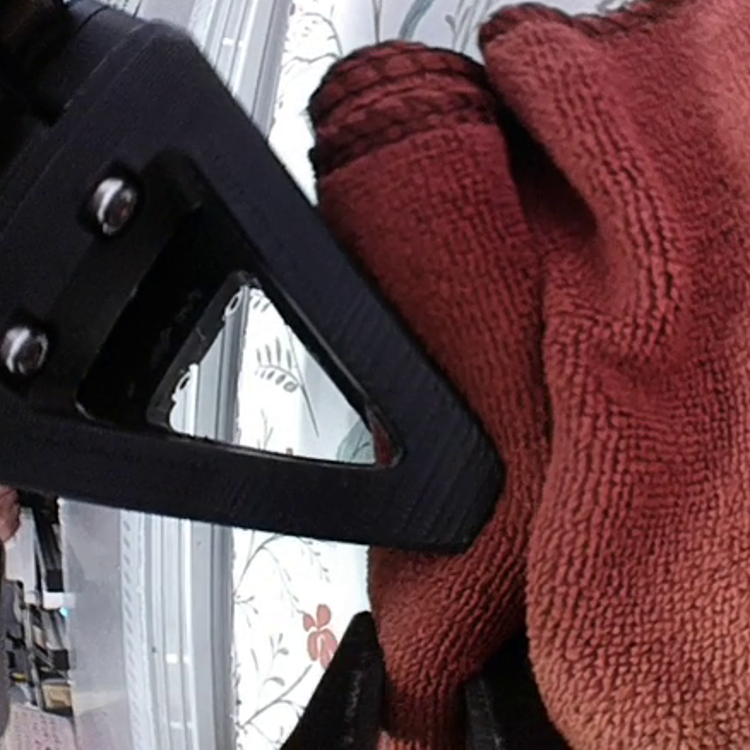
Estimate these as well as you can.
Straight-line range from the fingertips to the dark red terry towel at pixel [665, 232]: three inches.
